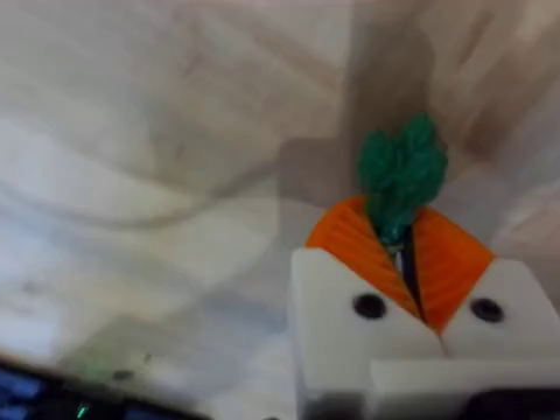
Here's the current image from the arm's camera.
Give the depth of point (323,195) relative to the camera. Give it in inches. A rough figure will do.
Point (323,195) sits about 8in away.
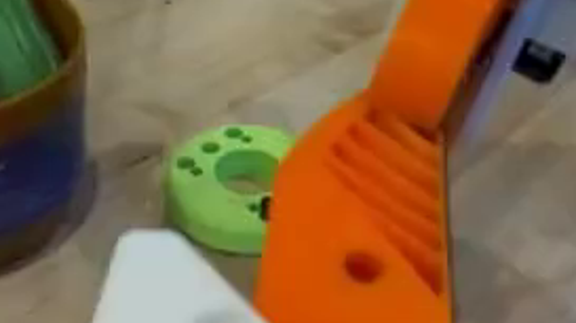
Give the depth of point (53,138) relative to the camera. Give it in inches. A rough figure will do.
Point (53,138) sits about 13in away.
